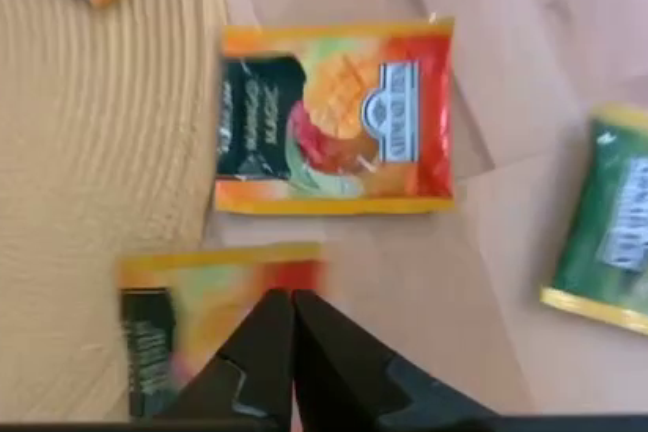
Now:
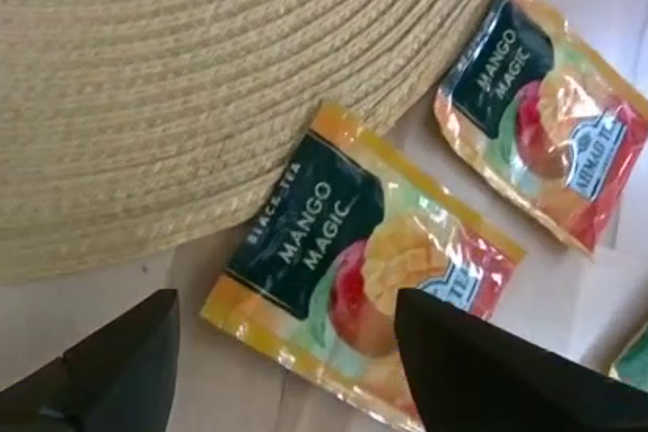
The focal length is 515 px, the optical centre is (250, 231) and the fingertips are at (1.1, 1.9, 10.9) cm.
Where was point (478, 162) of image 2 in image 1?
[289, 206]
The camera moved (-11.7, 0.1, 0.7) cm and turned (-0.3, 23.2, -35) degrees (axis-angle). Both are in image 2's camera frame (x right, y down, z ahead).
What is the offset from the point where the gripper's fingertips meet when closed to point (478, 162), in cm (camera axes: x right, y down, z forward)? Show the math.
In image 1: (289, 206)
Lens distortion: small
Corrected for the turn = (289, 206) rotated by (0.3, -23.2, 35) degrees = (97, 166)
Parallax in x = 97 - 478 = -381 px
Pixels from centre = 97 - 250 = -153 px
Depth = (focal length · move right - pixels from centre · move ahead) / parallax = (515 · (-11.7) - (-153) · 0.7) / (-381) = (-6025.5 - (-107.1)) / (-381) = -5918.4 / (-381) = 15.5 cm
Right of the camera = (x - centre x) · depth / focal length = (478 - 250) · 15.5 / 515 = 6.9 cm
Down from the camera = (y - centre y) · depth / focal length = (162 - 231) · 15.5 / 515 = -2.1 cm
Offset = (right, down, depth) - fingertips = (6.9, -2.1, 15.5) - (1.1, 1.9, 10.9) = (5.8, -4.0, 4.6) cm
Is that point where the fingertips would close? no
